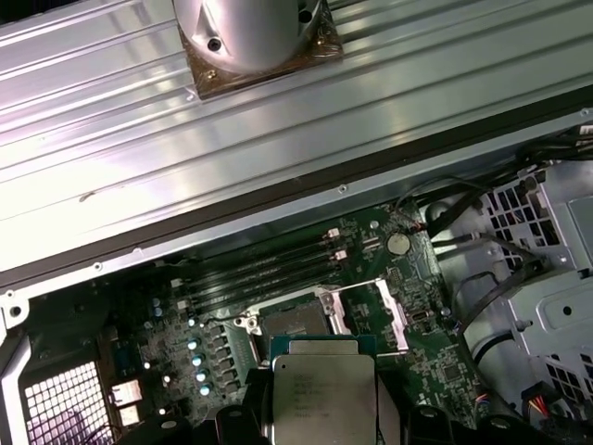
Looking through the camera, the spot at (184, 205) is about 37 centimeters away.
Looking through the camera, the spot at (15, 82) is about 39 centimeters away.
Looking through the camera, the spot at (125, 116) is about 39 centimeters away.
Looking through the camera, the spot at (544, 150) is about 27 centimeters away.
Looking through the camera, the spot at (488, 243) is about 35 centimeters away.
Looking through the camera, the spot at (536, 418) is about 29 centimeters away.
